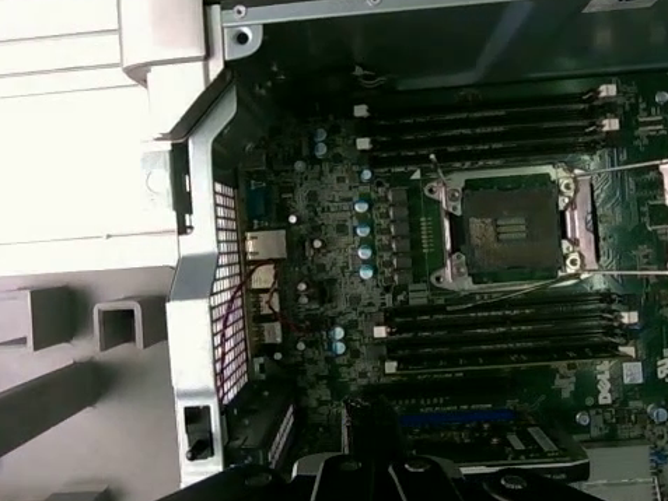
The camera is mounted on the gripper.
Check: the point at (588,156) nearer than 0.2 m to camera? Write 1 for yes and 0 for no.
0

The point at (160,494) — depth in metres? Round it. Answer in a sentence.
It's roughly 0.37 m from the lens.

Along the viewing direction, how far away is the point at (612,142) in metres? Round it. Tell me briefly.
About 0.33 m.

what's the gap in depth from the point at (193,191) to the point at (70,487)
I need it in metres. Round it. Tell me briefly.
0.16 m farther.

